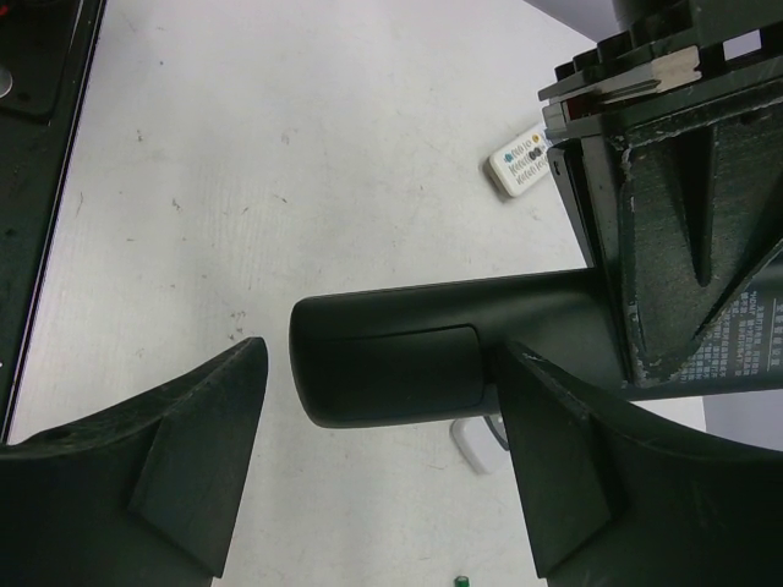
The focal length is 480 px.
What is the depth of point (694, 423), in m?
0.590
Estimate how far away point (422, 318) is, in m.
0.149
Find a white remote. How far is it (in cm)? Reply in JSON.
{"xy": [520, 164], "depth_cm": 48.7}
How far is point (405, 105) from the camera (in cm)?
45.5
